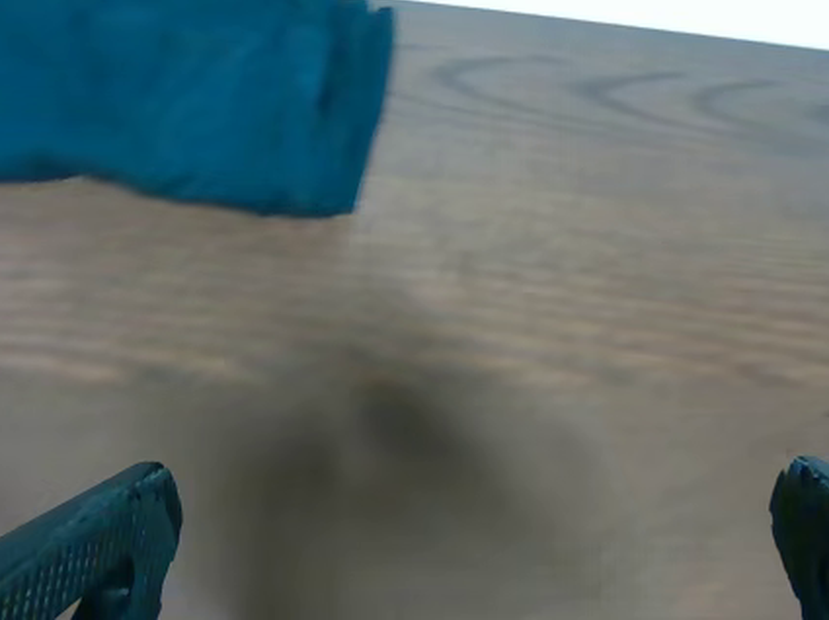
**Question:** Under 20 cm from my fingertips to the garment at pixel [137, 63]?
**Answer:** no

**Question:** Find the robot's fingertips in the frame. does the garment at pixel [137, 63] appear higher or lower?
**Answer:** higher

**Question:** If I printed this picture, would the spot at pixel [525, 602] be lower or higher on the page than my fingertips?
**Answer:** lower

